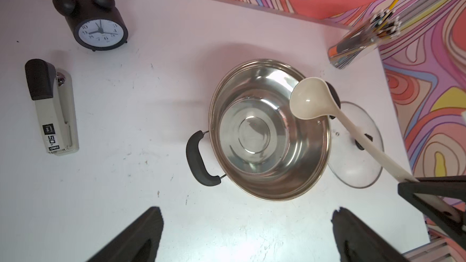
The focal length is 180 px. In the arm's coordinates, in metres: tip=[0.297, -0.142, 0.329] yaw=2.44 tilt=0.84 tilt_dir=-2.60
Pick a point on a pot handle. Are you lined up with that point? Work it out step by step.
Pot handle: at (208, 180)
Where the gripper would land if lowered straight down: (197, 189)
Offset right in the image ≈ 0.006 m
Offset up in the image ≈ 0.017 m
Image right, in the arm's axes = (cos(yaw), sin(yaw)) = (cos(2.44), sin(2.44)) = (-0.764, 0.645)
Image up, in the arm's axes = (-sin(yaw), cos(yaw)) = (-0.645, -0.764)
Move = offset right × image right + offset up × image up = 0.006 × (-0.764, 0.645) + 0.017 × (-0.645, -0.764) = (-0.016, -0.009) m
Target = tip + move = (0.297, -0.142) + (-0.016, -0.009) = (0.281, -0.151) m
Length of the move = √((-0.016)² + (-0.009)²) = 0.018 m
Lined up (within 0.02 m)? 0.018 < 0.02, so yes
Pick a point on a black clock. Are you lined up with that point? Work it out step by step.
Black clock: at (93, 15)
Where the gripper would land if lowered straight down: (197, 189)
Offset right in the image ≈ -0.206 m
Offset up in the image ≈ 0.273 m
Image right, in the arm's axes = (cos(yaw), sin(yaw)) = (cos(2.44), sin(2.44)) = (-0.764, 0.645)
Image up, in the arm's axes = (-sin(yaw), cos(yaw)) = (-0.645, -0.764)
Move = offset right × image right + offset up × image up = -0.206 × (-0.764, 0.645) + 0.273 × (-0.645, -0.764) = (-0.019, -0.341) m
Target = tip + move = (0.297, -0.142) + (-0.019, -0.341) = (0.278, -0.483) m
Length of the move = √((-0.019)² + (-0.341)²) = 0.342 m
Lined up (within 0.02 m)? 0.342 ≥ 0.02, so no
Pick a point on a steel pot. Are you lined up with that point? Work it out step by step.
Steel pot: at (271, 148)
Where the gripper would land if lowered straight down: (197, 189)
Offset right in the image ≈ 0.176 m
Offset up in the image ≈ 0.088 m
Image right, in the arm's axes = (cos(yaw), sin(yaw)) = (cos(2.44), sin(2.44)) = (-0.764, 0.645)
Image up, in the arm's axes = (-sin(yaw), cos(yaw)) = (-0.645, -0.764)
Move = offset right × image right + offset up × image up = 0.176 × (-0.764, 0.645) + 0.088 × (-0.645, -0.764) = (-0.191, 0.046) m
Target = tip + move = (0.297, -0.142) + (-0.191, 0.046) = (0.106, -0.096) m
Length of the move = √((-0.191)² + 0.046²) = 0.196 m
Lined up (within 0.02 m)? 0.196 ≥ 0.02, so no
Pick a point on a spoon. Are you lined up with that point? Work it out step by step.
Spoon: at (312, 102)
Where the gripper would land if lowered straight down: (197, 189)
Offset right in the image ≈ 0.206 m
Offset up in the image ≈ 0.159 m
Image right, in the arm's axes = (cos(yaw), sin(yaw)) = (cos(2.44), sin(2.44)) = (-0.764, 0.645)
Image up, in the arm's axes = (-sin(yaw), cos(yaw)) = (-0.645, -0.764)
Move = offset right × image right + offset up × image up = 0.206 × (-0.764, 0.645) + 0.159 × (-0.645, -0.764) = (-0.260, 0.011) m
Target = tip + move = (0.297, -0.142) + (-0.260, 0.011) = (0.037, -0.131) m
Length of the move = √((-0.260)² + 0.011²) = 0.260 m
Lined up (within 0.02 m)? 0.260 ≥ 0.02, so no
